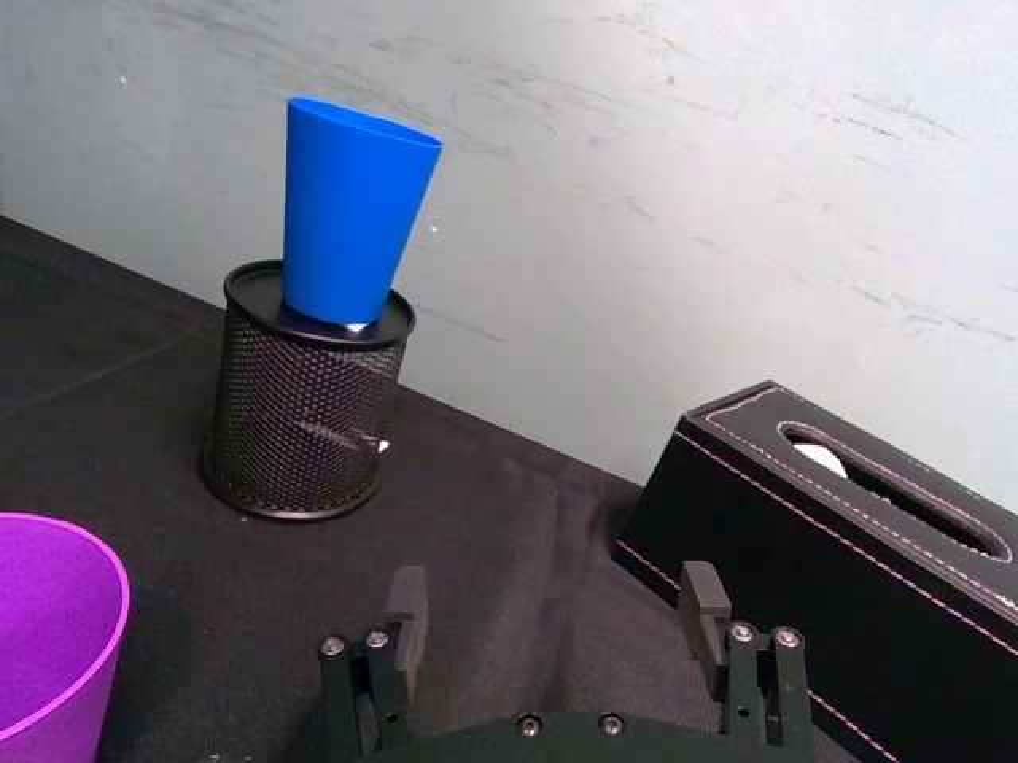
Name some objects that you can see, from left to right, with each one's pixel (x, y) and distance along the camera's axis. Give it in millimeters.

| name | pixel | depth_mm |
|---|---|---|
| black mesh pen holder | [303, 406] | 262 |
| blue plastic cup | [357, 183] | 234 |
| black leather tissue box | [899, 579] | 251 |

